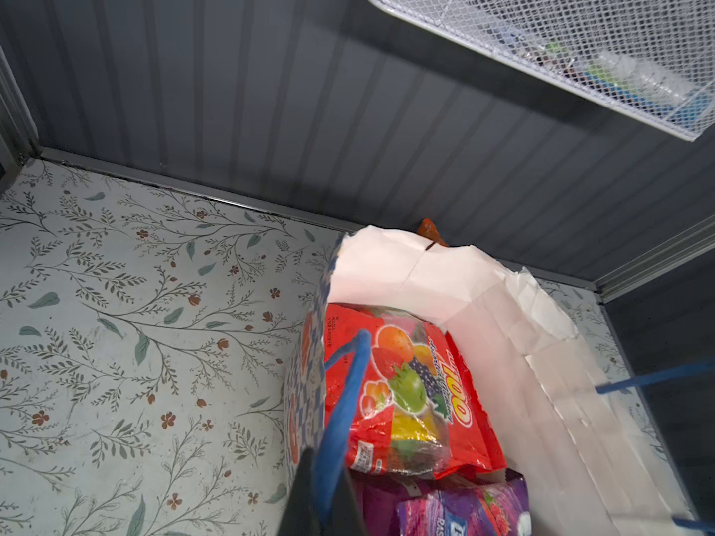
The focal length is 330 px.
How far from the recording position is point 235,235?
1.735ft

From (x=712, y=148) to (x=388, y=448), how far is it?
677 millimetres

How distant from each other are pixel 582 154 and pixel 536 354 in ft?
1.374

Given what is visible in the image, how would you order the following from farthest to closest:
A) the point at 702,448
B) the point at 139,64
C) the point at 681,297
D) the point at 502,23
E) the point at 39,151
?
the point at 681,297 → the point at 702,448 → the point at 39,151 → the point at 139,64 → the point at 502,23

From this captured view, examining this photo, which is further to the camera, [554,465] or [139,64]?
[139,64]

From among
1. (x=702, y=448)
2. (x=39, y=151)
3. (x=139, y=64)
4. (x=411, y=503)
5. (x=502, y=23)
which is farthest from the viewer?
(x=702, y=448)

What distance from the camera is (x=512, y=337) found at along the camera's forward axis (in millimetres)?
308

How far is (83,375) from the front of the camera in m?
0.352

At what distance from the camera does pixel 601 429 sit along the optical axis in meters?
0.256

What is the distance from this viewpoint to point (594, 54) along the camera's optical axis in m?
0.338

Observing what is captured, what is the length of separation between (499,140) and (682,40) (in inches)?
8.68

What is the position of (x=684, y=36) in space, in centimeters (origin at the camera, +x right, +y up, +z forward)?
(28.5, 19.1, 33.6)

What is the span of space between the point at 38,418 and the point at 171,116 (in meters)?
0.401

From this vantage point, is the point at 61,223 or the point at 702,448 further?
the point at 702,448

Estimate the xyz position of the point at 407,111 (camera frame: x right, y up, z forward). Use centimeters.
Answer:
(6.8, 21.0, 49.8)

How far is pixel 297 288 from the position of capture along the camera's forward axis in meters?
0.525

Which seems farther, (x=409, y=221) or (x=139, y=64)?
(x=409, y=221)

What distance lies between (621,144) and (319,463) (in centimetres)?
66.8

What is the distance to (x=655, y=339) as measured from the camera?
77.5cm

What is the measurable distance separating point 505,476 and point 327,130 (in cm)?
45.5

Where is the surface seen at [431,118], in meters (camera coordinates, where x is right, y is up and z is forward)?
(0.104, 0.203, 0.511)

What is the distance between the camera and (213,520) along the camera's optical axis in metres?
0.338

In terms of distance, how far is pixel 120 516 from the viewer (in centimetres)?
30.8
